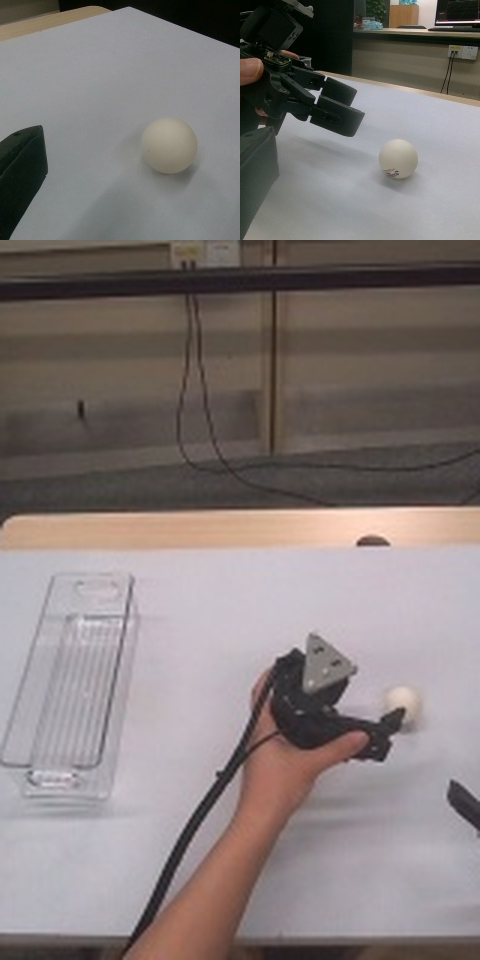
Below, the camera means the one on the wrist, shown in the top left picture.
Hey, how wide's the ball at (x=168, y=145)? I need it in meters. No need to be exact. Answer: Something like 0.04m.
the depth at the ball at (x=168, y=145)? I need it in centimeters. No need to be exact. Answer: Roughly 14cm.
